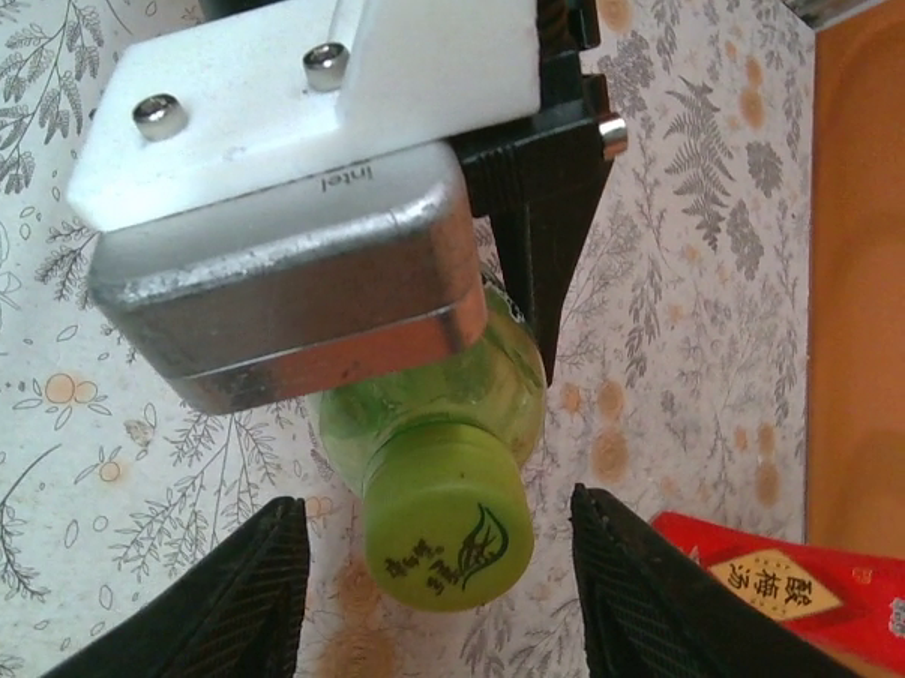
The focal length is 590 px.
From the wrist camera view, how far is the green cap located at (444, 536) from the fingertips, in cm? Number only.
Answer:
0.6
